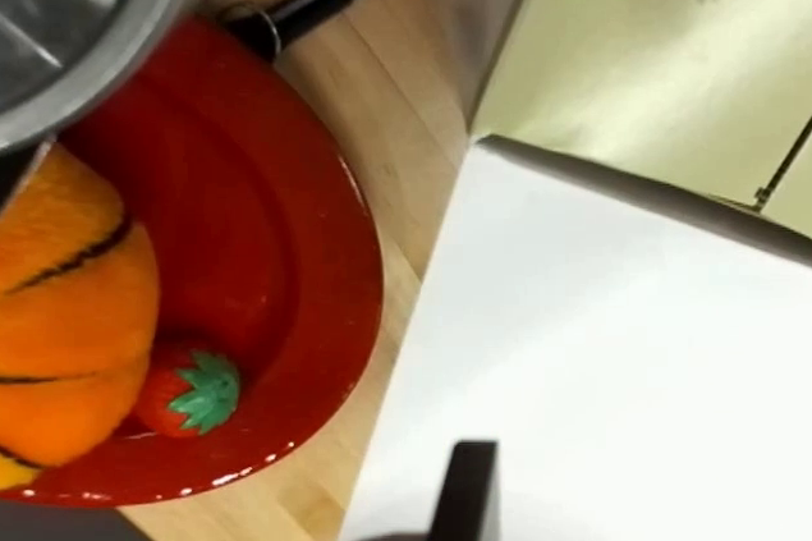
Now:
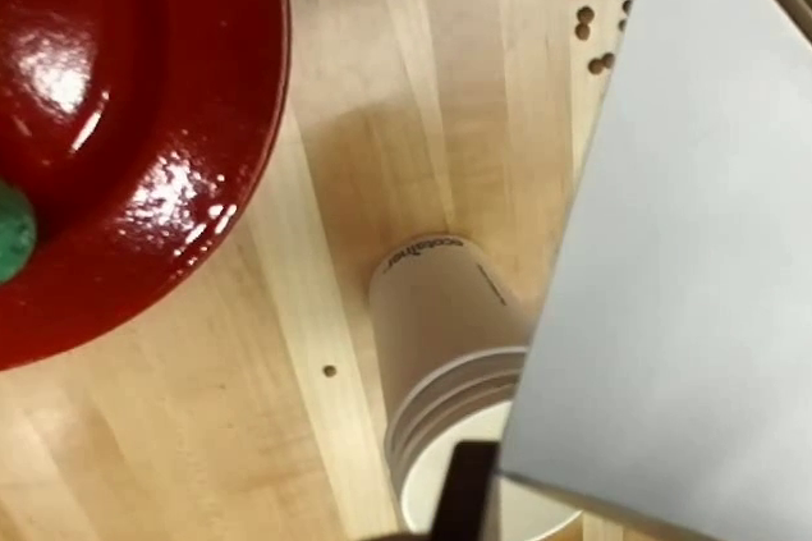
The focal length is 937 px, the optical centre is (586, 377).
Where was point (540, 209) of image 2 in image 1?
hidden
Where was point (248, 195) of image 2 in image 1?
[375, 330]
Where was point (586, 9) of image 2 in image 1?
hidden
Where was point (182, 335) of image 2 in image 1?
[370, 430]
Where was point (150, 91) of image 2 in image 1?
[291, 269]
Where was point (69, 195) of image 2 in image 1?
[259, 349]
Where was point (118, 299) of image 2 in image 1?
[307, 418]
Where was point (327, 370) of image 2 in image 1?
hidden
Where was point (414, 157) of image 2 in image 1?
hidden
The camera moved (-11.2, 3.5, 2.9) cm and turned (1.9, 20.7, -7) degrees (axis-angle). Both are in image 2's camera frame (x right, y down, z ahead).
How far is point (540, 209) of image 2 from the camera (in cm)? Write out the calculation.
Same point in image 1: hidden, so can't triangulate
Depth by eye: about 40.0 cm
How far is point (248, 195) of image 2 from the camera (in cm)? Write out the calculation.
Same point in image 1: (375, 330)
Lens distortion: small
With the camera's turn undone = (375, 330) rotated by (-1.9, -20.7, 7) degrees = (-23, 303)
Disparity in x = -23 - 248 = -271 px
Pixels from centre = -23 - 586 = -609 px
Depth = (focal length * move right - pixels from centre * move ahead) / disparity = (937 * (-11.2) - (-609) * 2.9) / (-271) = (-10494.4 - (-1766.1)) / (-271) = -8728.3 / (-271) = 32.2 cm
